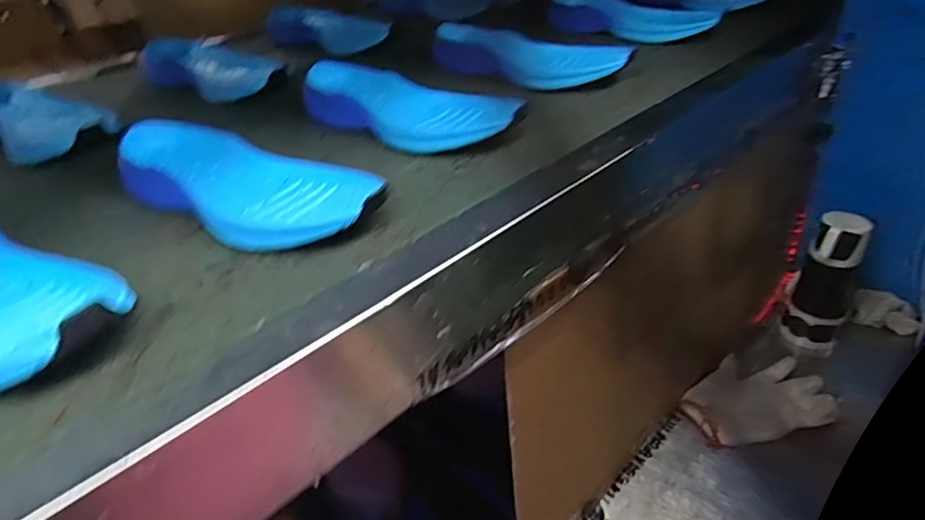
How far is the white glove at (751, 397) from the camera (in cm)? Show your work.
Endpoints: (680, 406), (824, 385)
Actual size ≈ 19.6 cm
Apparent size = √((824 − 680)² + (406 − 385)²) = 146 px
Focal length ≈ 580 px
Depth = focal length × actual size ÷ apparent size = 580 × 19.6 ÷ 146 = 77.9 cm
